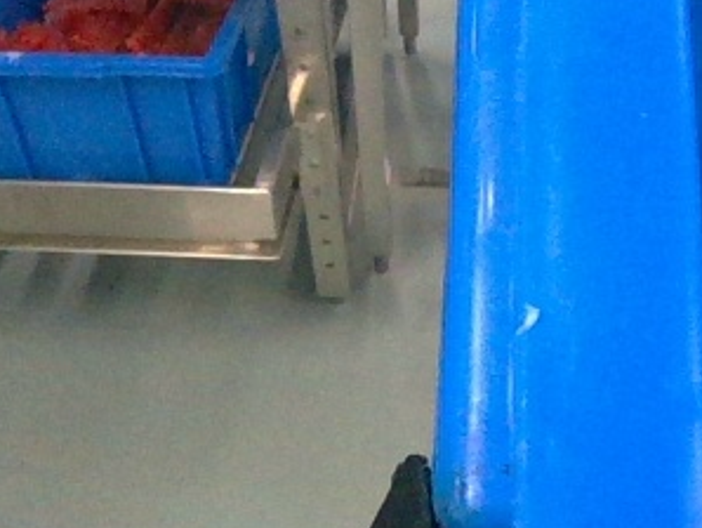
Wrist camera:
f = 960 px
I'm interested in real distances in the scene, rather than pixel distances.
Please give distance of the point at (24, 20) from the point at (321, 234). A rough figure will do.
49 cm.

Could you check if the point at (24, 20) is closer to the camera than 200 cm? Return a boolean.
True

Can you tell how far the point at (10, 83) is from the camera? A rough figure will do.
107 cm.

